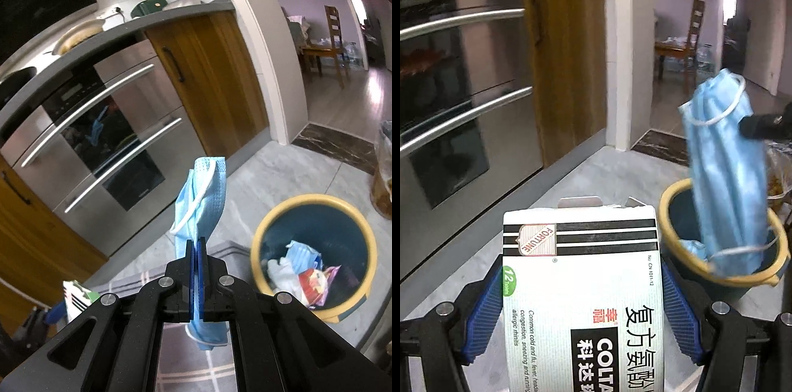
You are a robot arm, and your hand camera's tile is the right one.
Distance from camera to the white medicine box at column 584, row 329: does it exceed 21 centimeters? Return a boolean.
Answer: false
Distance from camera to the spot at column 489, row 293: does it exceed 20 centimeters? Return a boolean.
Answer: false
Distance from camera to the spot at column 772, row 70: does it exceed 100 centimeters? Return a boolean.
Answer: true
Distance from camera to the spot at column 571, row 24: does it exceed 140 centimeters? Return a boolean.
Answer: false
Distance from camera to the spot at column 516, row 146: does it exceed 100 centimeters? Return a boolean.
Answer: false
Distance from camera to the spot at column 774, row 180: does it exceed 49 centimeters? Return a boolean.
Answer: true
